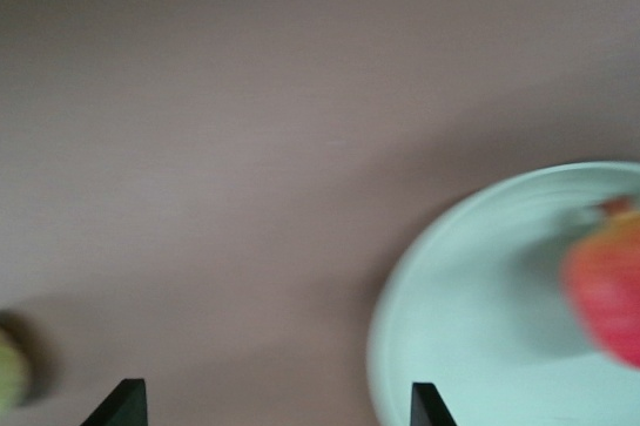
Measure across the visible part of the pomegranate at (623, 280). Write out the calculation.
Physical size ≈ 8.8 cm
Opposite edges: (623, 200), (623, 362)
Apparent size = 362 - 200 = 162 px
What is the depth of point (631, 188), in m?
0.246
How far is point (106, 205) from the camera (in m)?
0.315
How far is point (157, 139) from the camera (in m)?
0.302
